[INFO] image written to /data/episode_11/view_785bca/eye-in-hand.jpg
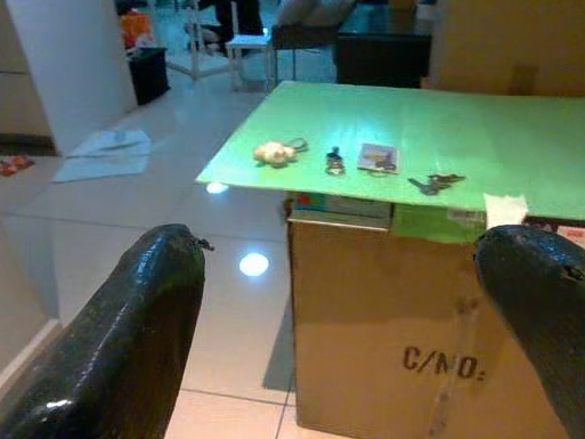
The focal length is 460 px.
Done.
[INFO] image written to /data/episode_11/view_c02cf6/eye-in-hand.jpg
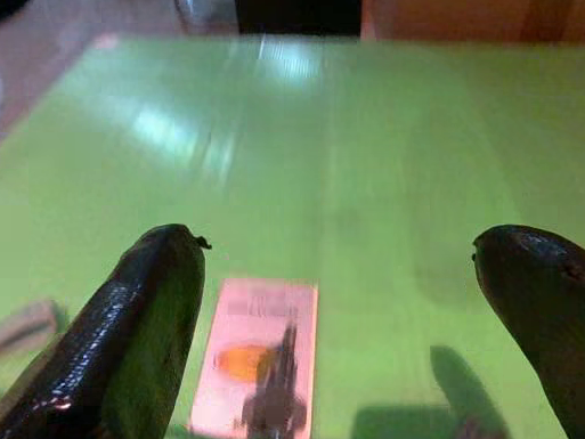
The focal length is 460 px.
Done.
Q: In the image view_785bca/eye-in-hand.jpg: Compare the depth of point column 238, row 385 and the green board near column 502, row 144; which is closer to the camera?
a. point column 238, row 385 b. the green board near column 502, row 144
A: b. the green board near column 502, row 144
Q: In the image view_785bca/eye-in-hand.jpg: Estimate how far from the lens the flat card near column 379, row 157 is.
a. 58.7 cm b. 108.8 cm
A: a. 58.7 cm
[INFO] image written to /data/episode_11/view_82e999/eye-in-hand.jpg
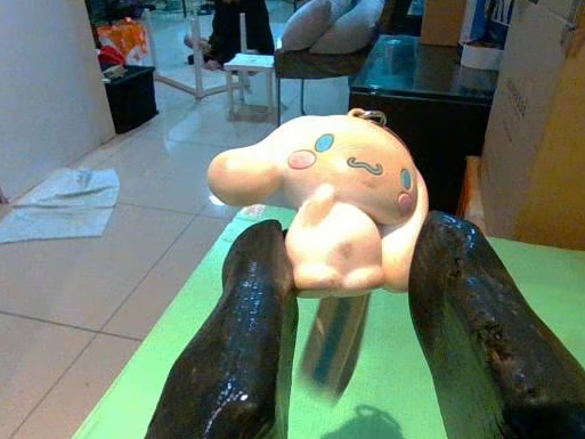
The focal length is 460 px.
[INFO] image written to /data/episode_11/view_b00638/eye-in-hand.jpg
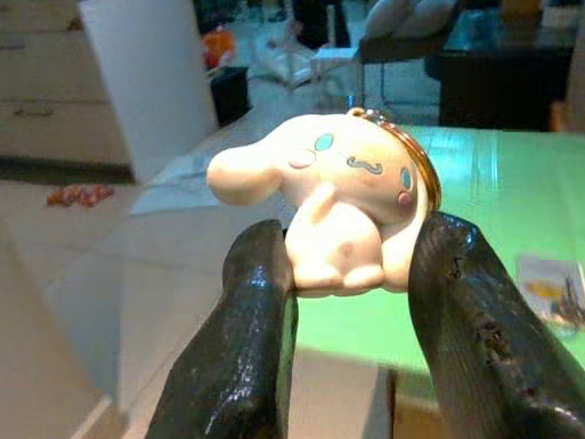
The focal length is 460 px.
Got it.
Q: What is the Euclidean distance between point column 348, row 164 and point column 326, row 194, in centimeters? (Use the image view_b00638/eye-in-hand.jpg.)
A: 0.8 cm
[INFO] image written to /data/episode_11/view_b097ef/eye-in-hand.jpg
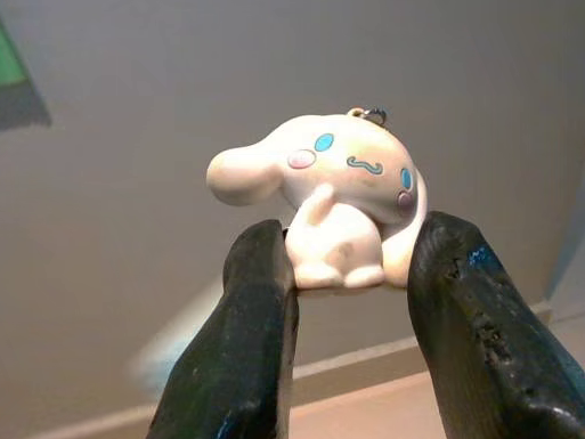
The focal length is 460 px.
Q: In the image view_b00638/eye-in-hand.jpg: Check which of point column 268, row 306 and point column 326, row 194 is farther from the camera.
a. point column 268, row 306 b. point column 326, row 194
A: b. point column 326, row 194
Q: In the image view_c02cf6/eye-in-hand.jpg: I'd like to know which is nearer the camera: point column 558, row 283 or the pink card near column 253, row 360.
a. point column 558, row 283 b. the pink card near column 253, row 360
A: a. point column 558, row 283
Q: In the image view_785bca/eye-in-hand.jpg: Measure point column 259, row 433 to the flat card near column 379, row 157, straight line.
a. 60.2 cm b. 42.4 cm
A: a. 60.2 cm
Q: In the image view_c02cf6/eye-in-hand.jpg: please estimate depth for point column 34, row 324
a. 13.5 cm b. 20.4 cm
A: b. 20.4 cm
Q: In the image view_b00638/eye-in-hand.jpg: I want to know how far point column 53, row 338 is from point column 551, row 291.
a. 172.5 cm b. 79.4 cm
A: b. 79.4 cm
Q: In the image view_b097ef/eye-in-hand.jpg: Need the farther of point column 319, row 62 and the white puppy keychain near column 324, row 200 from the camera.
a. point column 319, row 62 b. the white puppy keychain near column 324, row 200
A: a. point column 319, row 62
